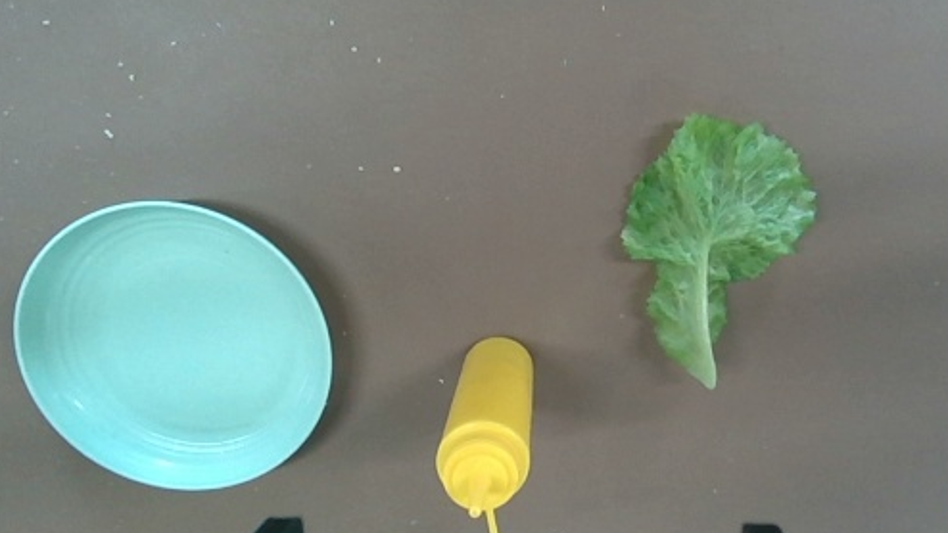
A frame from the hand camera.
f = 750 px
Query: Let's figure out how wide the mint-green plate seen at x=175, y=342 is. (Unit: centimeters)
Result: 19.6 cm or so.
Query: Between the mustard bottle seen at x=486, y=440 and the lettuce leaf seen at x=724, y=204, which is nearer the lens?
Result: Should be the mustard bottle.
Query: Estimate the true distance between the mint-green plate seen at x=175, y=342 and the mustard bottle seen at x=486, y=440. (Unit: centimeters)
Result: Somewhere around 25.9 cm.
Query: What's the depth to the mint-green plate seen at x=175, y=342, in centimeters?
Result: 49.2 cm from the camera.
